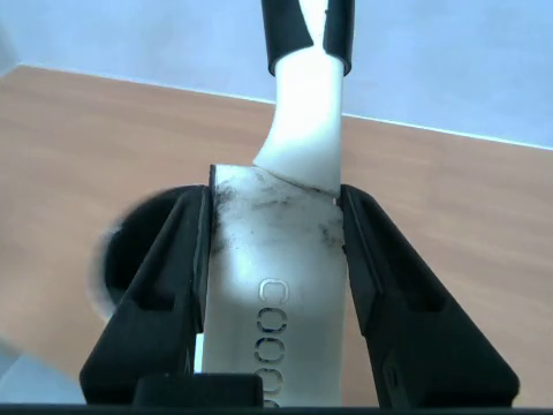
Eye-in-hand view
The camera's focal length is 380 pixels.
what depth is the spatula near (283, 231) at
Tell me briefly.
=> About 12 cm from the camera.
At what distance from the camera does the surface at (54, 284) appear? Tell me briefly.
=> It's about 52 cm away.
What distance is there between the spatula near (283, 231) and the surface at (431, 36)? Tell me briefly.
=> Looks like 53 cm.
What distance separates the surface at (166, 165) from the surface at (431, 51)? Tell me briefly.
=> About 48 cm.
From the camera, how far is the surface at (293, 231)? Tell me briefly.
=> The camera is 12 cm from the surface at (293, 231).
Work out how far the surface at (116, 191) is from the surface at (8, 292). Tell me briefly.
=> About 23 cm, straight-line.
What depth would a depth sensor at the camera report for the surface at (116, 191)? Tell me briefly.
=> The camera is 66 cm from the surface at (116, 191).
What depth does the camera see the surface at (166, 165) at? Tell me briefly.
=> The surface at (166, 165) sits about 70 cm away.
